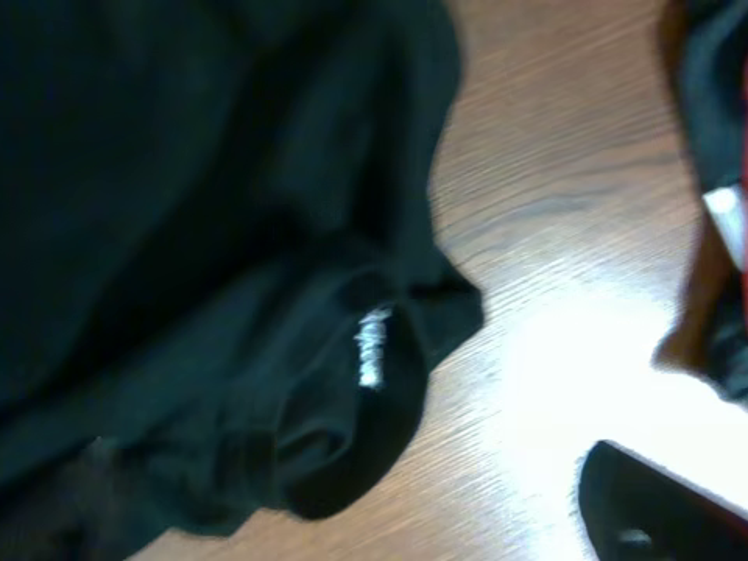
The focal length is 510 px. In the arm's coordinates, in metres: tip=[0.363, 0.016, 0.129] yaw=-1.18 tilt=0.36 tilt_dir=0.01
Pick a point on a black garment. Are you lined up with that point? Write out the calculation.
Black garment: pixel (142, 223)
Going straight down, the gripper lands at: (310, 336)
Offset right in the picture ≈ -0.071 m
Offset up in the picture ≈ 0.045 m
Picture right, in the arm's axes = (cos(yaw), sin(yaw)) = (cos(-1.18), sin(-1.18)) = (0.381, -0.925)
Picture up, in the arm's axes = (-sin(yaw), cos(yaw)) = (0.925, 0.381)
Move = offset right * picture right + offset up * picture up = -0.071 * (0.381, -0.925) + 0.045 * (0.925, 0.381) = (0.015, 0.083) m
New position = tip + move = (0.363, 0.016) + (0.015, 0.083) = (0.378, 0.099) m
Length of the move = sqrt(0.015^2 + 0.083^2) = 0.084 m
Lined up (within 0.02 m)? 0.084 >= 0.02, so no
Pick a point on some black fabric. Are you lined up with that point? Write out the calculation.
Black fabric: pixel (717, 116)
Going straight down, the gripper lands at: (310, 336)
Offset right in the picture ≈ 0.195 m
Offset up in the picture ≈ 0.099 m
Picture right, in the arm's axes = (cos(yaw), sin(yaw)) = (cos(-1.18), sin(-1.18)) = (0.381, -0.925)
Picture up, in the arm's axes = (-sin(yaw), cos(yaw)) = (0.925, 0.381)
Move = offset right * picture right + offset up * picture up = 0.195 * (0.381, -0.925) + 0.099 * (0.925, 0.381) = (0.166, -0.143) m
New position = tip + move = (0.363, 0.016) + (0.166, -0.143) = (0.529, -0.127) m
Length of the move = sqrt(0.166^2 + (-0.143)^2) = 0.219 m
Lined up (within 0.02 m)? 0.219 >= 0.02, so no
